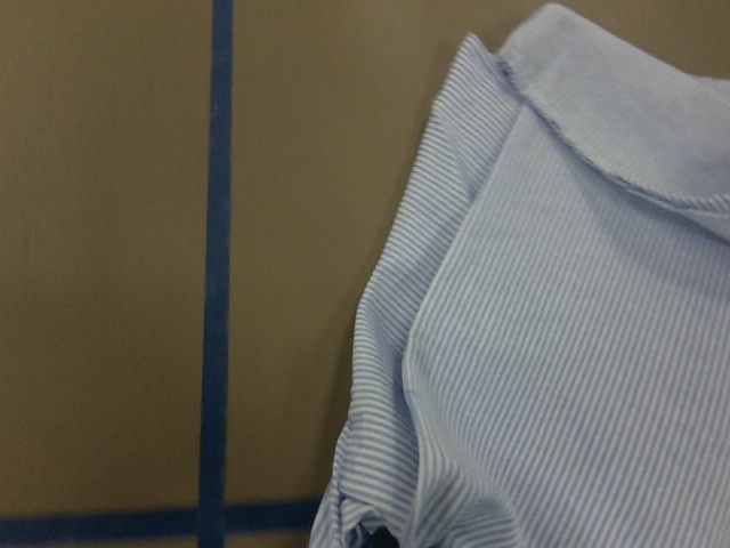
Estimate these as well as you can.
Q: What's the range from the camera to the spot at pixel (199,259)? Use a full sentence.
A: The z-distance from the camera to the spot at pixel (199,259) is 220 mm.
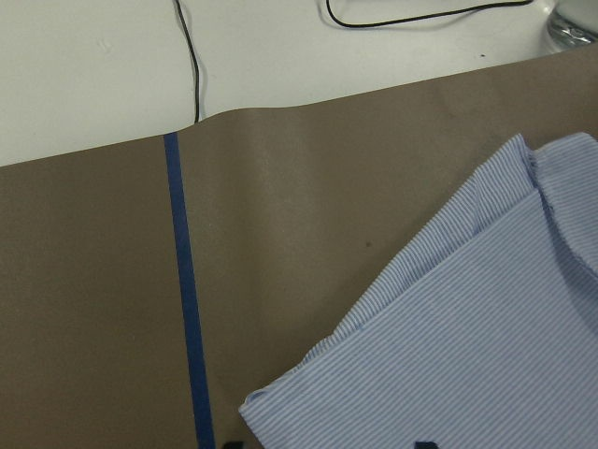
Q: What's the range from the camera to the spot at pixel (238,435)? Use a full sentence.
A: The z-distance from the camera to the spot at pixel (238,435) is 243 mm.
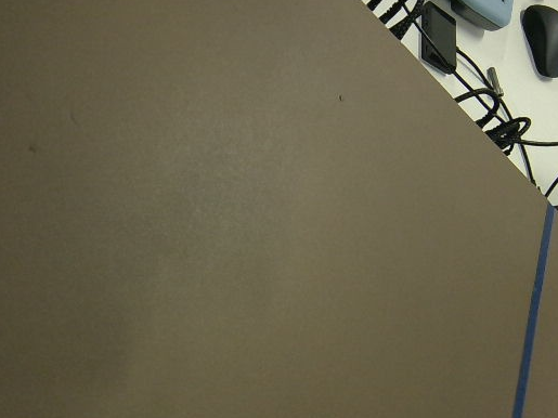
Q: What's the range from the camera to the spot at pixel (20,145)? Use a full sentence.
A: The z-distance from the camera to the spot at pixel (20,145) is 190 mm.
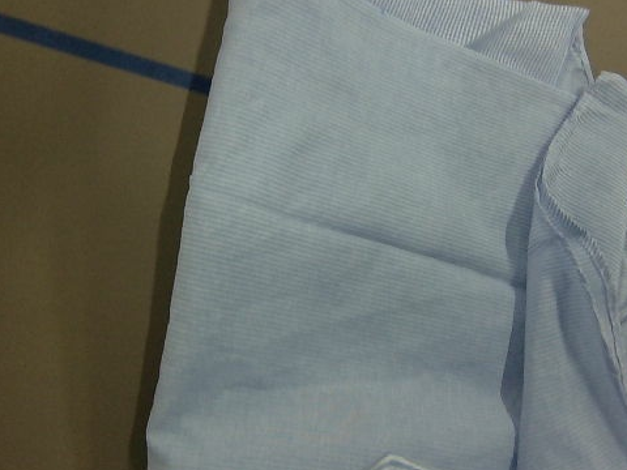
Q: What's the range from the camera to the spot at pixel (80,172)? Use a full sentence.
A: The z-distance from the camera to the spot at pixel (80,172) is 301 mm.
